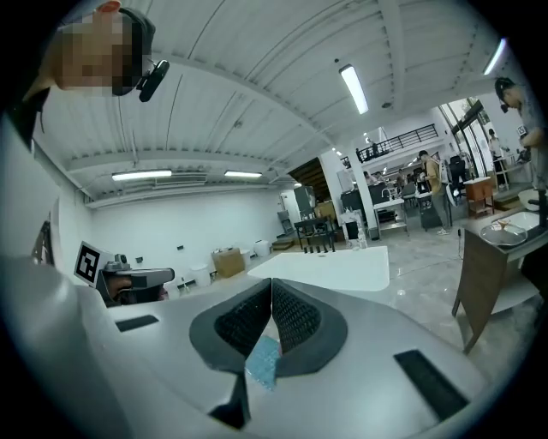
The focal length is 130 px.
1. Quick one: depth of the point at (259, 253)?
I'd estimate 416.5 cm.
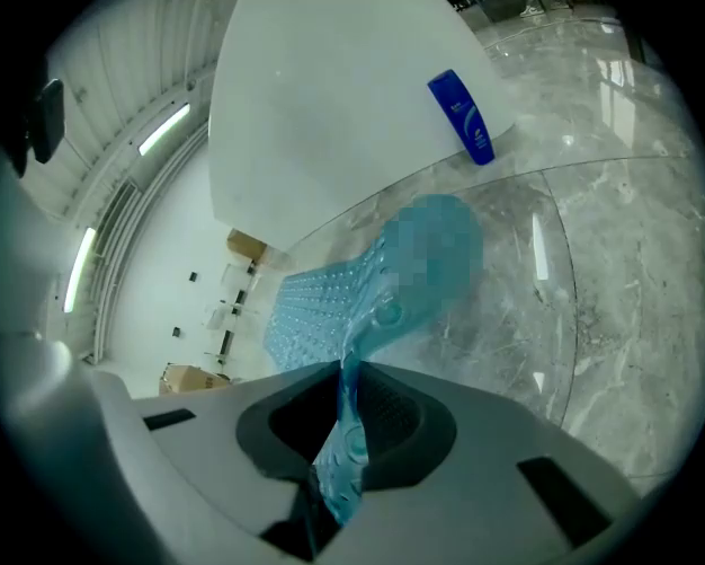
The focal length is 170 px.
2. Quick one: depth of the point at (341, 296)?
I'd estimate 43.3 cm.
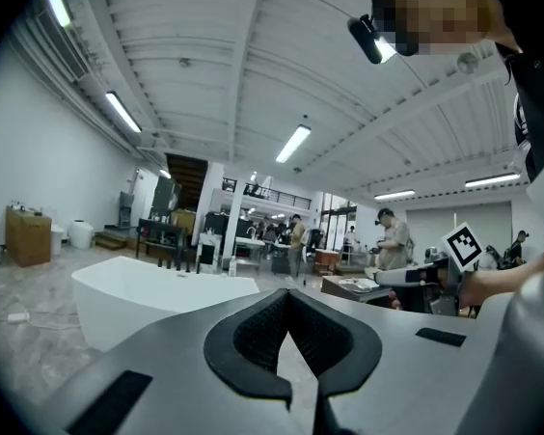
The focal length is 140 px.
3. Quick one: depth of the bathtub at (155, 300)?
I'd estimate 71.4 cm.
